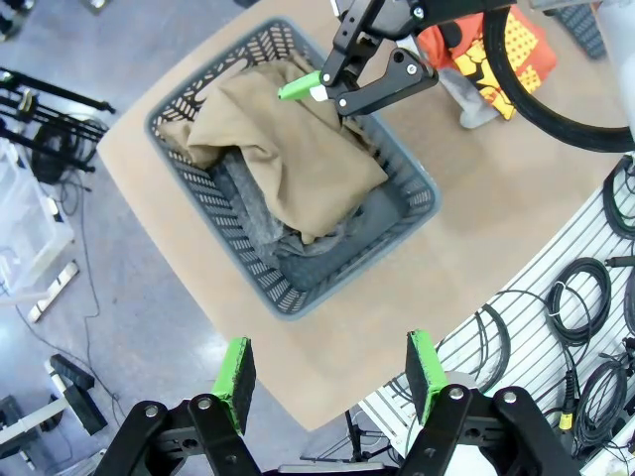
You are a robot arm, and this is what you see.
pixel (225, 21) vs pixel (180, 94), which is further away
pixel (225, 21)

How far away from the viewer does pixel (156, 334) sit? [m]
1.46 m

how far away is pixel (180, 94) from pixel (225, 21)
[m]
1.30 m

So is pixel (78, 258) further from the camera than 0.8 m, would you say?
yes

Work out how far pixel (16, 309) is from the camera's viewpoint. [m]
1.55 m

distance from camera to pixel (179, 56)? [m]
1.40 m

